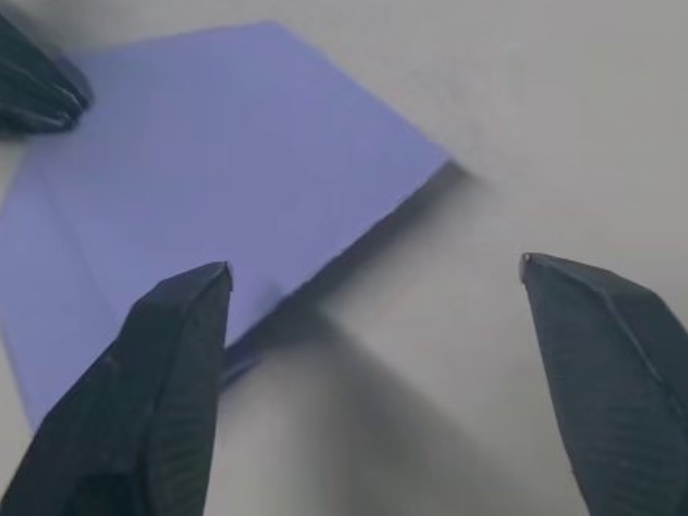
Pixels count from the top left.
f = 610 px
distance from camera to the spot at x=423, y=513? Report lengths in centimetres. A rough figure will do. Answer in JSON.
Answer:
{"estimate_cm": 11}
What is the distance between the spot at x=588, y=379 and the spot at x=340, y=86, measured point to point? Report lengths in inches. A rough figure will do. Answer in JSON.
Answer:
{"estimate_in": 4}
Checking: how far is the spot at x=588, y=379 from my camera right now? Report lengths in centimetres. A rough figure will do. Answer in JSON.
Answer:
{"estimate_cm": 8}
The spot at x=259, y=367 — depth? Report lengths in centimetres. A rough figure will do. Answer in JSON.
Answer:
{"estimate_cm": 13}
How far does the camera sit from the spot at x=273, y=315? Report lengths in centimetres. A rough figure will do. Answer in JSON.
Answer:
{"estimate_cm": 13}
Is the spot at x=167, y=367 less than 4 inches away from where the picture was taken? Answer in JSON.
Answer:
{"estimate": true}
